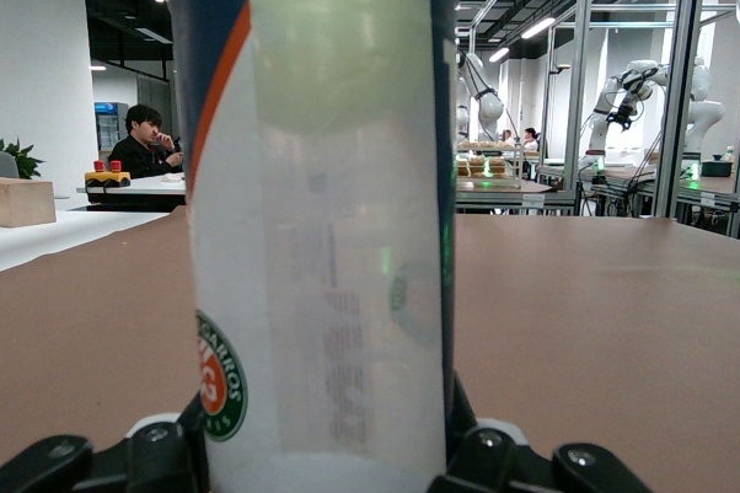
finger-to-can near (315, 39) gap: 123 millimetres
